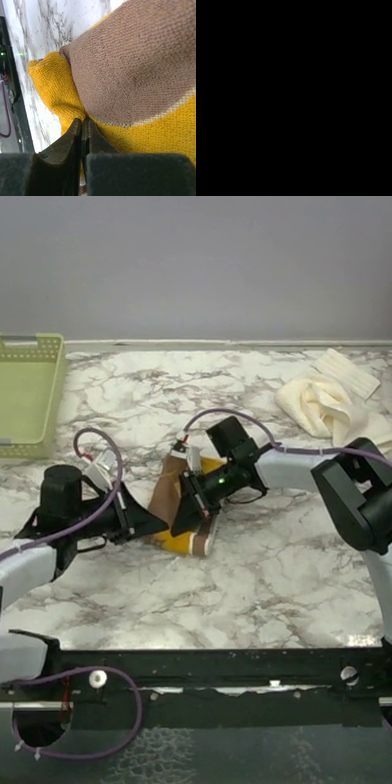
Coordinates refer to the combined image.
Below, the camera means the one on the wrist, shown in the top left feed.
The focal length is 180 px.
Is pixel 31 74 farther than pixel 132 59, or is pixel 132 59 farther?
pixel 31 74

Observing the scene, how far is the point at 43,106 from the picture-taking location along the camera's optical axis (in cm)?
25.8

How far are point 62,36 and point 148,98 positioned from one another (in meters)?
0.130

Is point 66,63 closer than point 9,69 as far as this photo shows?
Yes

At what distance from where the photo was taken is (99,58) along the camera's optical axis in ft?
0.333

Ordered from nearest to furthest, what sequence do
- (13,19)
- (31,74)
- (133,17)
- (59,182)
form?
(59,182) < (133,17) < (31,74) < (13,19)

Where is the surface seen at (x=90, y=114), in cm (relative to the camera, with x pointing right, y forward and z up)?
(-0.6, 13.6, -1.2)

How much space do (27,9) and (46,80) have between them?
192 mm

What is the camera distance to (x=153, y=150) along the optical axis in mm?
96

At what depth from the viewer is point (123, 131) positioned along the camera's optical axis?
11.2cm

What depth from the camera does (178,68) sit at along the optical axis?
0.075 meters

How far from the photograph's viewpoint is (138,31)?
0.255 feet

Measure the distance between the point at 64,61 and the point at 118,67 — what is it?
0.197ft

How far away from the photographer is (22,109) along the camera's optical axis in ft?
1.178

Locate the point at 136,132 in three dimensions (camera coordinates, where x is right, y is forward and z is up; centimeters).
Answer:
(2.2, 10.4, -2.0)

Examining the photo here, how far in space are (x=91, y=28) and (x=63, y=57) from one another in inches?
1.70

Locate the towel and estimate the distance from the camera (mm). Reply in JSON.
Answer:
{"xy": [163, 73], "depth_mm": 80}

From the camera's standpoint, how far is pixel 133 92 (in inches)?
3.78
